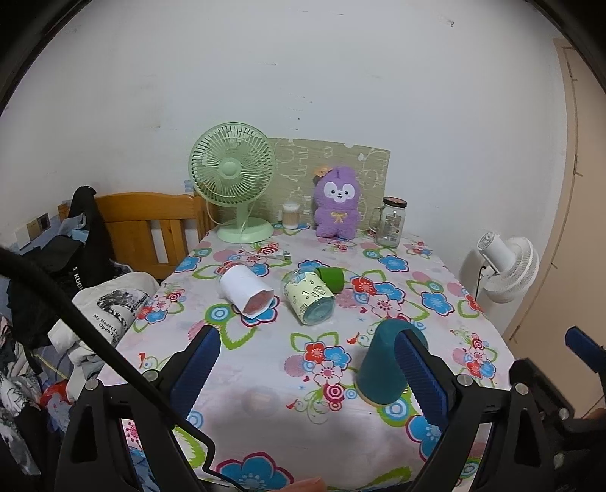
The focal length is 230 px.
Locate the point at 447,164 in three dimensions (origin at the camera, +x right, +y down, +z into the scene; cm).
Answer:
(51.4, -36.1, 66.9)

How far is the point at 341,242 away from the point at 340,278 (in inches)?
10.25

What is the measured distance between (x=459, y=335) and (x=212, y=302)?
0.47 meters

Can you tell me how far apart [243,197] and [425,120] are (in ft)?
2.12

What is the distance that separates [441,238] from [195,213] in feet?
3.02

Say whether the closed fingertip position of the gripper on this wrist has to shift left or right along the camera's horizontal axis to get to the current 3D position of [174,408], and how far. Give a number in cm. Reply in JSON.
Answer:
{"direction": "left", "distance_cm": 4.4}

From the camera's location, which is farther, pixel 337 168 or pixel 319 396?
pixel 337 168

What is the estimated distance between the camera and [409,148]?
0.65 meters

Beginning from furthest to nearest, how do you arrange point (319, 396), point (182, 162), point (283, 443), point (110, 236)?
point (110, 236) > point (182, 162) > point (319, 396) > point (283, 443)

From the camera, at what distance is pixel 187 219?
75.9 cm

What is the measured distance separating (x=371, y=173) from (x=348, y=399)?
66.9 cm

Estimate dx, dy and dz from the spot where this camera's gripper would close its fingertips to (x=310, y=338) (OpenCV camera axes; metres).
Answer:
(0.008, 0.081, 0.221)

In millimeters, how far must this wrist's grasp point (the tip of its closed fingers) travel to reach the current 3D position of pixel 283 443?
180

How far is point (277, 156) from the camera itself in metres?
0.68

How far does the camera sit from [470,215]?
75.6 centimetres

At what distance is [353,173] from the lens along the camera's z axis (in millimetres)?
680

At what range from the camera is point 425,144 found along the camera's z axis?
0.64 metres

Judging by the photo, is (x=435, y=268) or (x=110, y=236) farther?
(x=110, y=236)

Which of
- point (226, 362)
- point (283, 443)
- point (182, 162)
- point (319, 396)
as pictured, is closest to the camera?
point (283, 443)

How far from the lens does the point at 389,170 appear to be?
0.70 m

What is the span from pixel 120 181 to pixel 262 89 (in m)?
0.66

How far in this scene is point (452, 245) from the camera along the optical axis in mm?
820

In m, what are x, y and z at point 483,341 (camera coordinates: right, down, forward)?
(0.342, 0.149, 0.332)

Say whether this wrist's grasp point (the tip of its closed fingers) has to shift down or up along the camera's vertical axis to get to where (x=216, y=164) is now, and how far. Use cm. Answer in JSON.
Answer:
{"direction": "up", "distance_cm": 26.8}

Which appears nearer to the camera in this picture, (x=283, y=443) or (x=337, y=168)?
(x=283, y=443)

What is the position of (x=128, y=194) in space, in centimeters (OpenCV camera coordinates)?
(-67.4, -26.7, 67.0)

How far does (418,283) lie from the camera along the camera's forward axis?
1.652 ft
